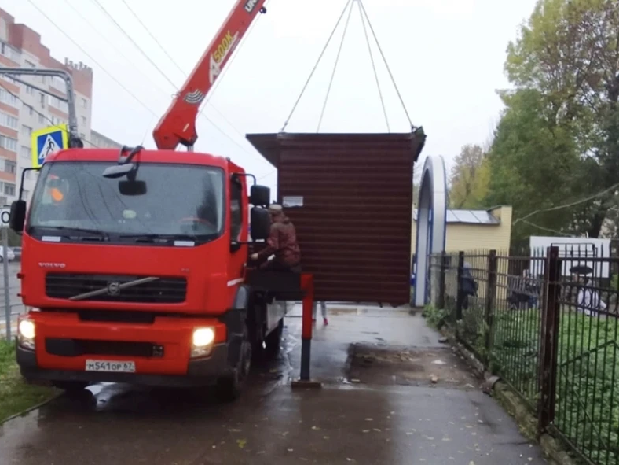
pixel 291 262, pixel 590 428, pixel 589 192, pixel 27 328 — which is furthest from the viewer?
pixel 589 192

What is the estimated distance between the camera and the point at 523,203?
129 ft

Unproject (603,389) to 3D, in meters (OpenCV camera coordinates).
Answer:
(2.28, 1.21, 6.16)

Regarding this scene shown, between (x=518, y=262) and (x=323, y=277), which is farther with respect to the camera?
(x=323, y=277)

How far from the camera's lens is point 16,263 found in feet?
161

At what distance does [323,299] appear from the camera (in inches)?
418

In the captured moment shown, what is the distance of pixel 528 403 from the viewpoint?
305 inches

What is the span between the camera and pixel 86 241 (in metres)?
7.22

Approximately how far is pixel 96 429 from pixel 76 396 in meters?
1.45

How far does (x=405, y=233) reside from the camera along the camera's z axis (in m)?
10.4

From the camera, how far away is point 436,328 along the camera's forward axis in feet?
53.4

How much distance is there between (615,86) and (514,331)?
3244cm

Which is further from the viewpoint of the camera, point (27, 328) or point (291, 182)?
point (291, 182)

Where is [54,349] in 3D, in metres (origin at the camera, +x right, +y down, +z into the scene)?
(-2.37, 1.09, 7.22)

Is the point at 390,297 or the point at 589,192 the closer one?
the point at 390,297

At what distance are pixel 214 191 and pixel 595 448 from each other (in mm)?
4059

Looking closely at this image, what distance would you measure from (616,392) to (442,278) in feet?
27.2

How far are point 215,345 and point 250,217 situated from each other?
1.52 metres

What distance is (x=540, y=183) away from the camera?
39212 millimetres

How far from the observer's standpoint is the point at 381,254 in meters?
10.5

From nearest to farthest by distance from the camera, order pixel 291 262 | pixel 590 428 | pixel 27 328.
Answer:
pixel 590 428 → pixel 27 328 → pixel 291 262

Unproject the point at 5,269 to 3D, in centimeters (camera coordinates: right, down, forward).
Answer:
(-426, 52, 1088)

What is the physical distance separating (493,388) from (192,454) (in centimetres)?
431
